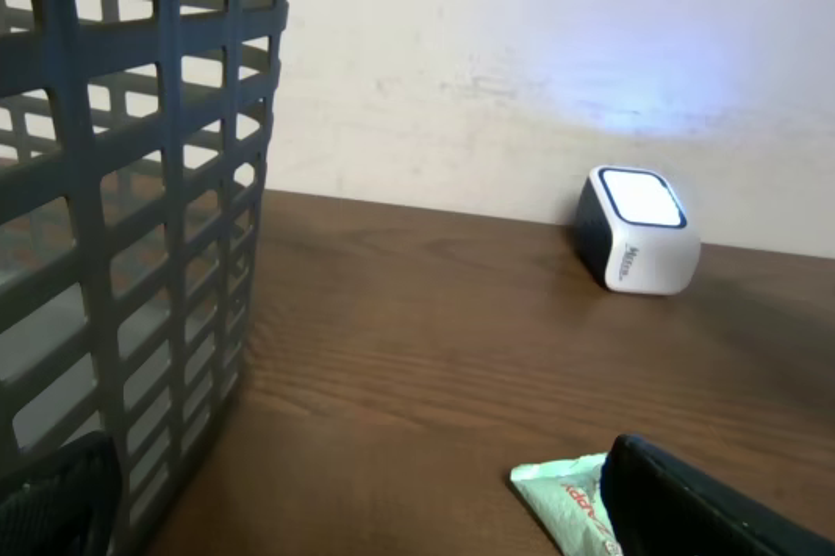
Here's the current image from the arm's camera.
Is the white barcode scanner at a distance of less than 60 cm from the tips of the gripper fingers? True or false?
true
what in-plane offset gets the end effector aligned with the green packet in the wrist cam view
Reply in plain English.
You'd go 11.0 cm right and 14.7 cm down.
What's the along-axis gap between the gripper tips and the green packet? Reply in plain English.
Approximately 12.8 cm.
